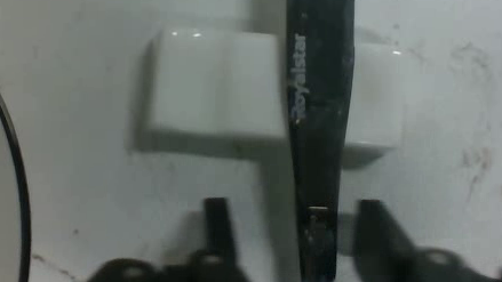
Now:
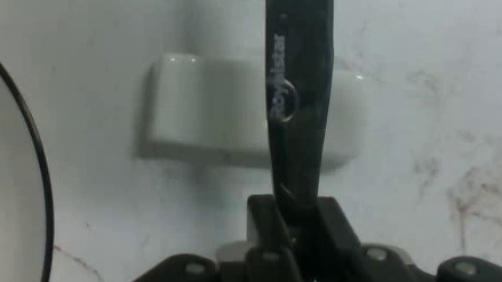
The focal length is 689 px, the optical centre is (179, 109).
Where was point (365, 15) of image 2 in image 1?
out of view
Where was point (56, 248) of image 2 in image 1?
[38, 259]
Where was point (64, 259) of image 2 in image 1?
[49, 272]
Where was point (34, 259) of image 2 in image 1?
[12, 273]
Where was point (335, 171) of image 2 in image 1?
[368, 166]
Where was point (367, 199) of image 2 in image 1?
[406, 197]
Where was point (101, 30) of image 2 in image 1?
[89, 0]
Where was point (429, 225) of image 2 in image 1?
[480, 228]
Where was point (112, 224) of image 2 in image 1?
[105, 230]
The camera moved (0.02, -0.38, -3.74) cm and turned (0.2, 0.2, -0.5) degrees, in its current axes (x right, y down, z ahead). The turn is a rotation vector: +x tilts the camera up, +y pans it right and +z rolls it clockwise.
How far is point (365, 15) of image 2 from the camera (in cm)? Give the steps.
In image 1: out of view, so can't triangulate
Estimated depth ≈ 24.9 cm
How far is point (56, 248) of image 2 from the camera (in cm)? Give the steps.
In image 1: (38, 259)
Lens distortion: small
With the camera's turn undone = (38, 259) rotated by (-0.2, -0.2, 0.5) degrees = (34, 260)
Parallax in x = 34 - 56 = -22 px
Pixels from centre = 34 - 179 = -145 px
Depth = (focal length × move right - pixels from centre × move ahead) / parallax = (689 × 0.02 - (-145) × (-3.74)) / (-22) = (13.78 - 542.3) / (-22) = -528.52 / (-22) = 24.0 cm
